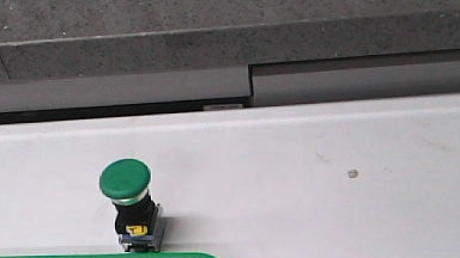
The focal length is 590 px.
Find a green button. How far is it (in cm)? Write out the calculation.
Pixel: (123, 179)
Edge pixels: (100, 179), (149, 179)
Size in the image = 149 - 100 = 49 px
Actual size ≈ 3.6 cm
Distance = focal length · actual size / size in the image = 590 · 3.6 / 49 = 43.3 cm
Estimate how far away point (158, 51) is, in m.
0.520
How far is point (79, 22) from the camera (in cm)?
53.5
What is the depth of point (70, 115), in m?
0.604
